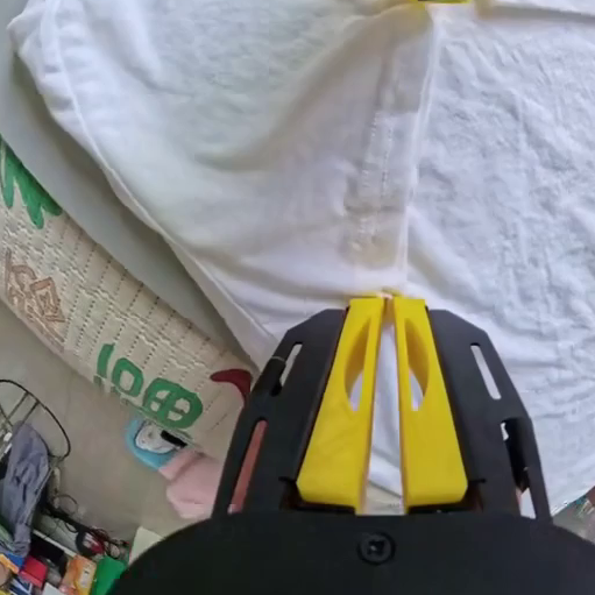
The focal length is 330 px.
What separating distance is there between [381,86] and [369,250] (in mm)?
100

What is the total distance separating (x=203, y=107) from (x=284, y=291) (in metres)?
0.12

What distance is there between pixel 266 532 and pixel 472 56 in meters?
0.23

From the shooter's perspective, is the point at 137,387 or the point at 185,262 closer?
the point at 185,262

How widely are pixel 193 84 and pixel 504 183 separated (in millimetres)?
202

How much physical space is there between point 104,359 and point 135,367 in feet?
0.13

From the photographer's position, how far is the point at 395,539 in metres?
0.04

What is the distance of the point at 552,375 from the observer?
23.2 cm

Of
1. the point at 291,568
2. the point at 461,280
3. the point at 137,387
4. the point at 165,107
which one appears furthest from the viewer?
the point at 137,387

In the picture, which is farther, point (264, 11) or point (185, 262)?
point (185, 262)

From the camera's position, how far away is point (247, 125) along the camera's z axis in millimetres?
175

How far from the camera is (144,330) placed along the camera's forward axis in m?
0.27

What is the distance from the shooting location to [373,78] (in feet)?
0.51

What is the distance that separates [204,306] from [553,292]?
265 millimetres

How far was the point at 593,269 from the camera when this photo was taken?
18.5 centimetres

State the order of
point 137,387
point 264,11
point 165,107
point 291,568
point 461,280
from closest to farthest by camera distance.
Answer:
point 291,568 → point 264,11 → point 165,107 → point 461,280 → point 137,387

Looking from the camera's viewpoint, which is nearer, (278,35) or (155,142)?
(278,35)

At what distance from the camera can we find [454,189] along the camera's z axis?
0.18m

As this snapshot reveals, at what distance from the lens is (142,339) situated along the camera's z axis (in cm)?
27.1

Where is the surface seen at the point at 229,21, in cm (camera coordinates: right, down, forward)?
(-5.0, -15.5, 14.9)

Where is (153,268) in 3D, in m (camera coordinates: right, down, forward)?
(-0.103, -0.020, 0.226)

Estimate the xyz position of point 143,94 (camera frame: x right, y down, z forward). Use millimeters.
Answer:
(-102, -120, 171)

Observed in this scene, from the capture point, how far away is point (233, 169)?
186 mm
